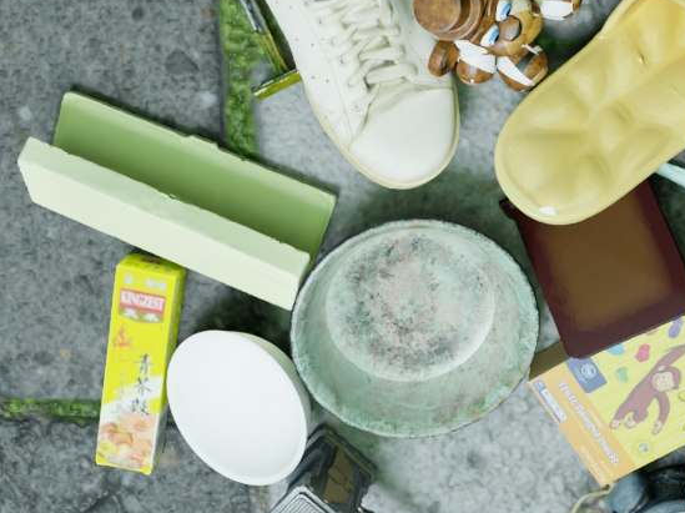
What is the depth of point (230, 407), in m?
0.742
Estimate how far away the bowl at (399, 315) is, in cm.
73.2
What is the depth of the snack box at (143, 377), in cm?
77.4
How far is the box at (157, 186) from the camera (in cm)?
72.7
